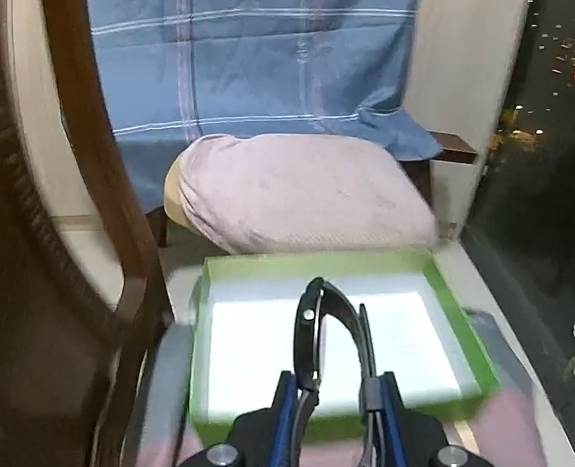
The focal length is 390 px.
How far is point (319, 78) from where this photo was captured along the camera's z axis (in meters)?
0.998

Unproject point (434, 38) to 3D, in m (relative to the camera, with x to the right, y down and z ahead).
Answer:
(0.399, -0.577, 0.971)

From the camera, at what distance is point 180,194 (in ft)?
1.791

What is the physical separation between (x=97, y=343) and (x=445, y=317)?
14.08 inches

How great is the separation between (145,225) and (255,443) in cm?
33.5

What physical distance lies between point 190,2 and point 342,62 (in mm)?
435

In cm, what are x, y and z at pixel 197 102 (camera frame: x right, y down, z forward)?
(-23.4, -33.6, 94.3)

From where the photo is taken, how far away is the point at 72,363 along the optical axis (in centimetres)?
23.2

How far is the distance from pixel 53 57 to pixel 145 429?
1.071ft

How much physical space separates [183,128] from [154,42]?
0.866 feet

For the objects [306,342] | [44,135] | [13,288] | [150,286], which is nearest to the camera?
[306,342]

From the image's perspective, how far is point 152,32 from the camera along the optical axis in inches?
34.53

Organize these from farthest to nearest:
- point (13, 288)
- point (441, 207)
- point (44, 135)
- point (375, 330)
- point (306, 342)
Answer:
point (441, 207)
point (44, 135)
point (375, 330)
point (13, 288)
point (306, 342)

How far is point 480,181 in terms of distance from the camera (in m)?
1.253

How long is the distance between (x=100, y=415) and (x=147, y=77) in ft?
2.877

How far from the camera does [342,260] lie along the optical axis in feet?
1.501

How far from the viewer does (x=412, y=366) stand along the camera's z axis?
1.307ft

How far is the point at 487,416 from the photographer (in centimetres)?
33.6

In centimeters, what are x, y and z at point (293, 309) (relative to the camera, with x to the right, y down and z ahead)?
(0.6, 9.1, 46.8)

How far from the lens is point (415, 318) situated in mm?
455

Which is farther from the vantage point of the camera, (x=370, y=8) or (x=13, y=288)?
(x=370, y=8)

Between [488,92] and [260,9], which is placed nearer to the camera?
[260,9]

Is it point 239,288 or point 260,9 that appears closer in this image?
point 239,288
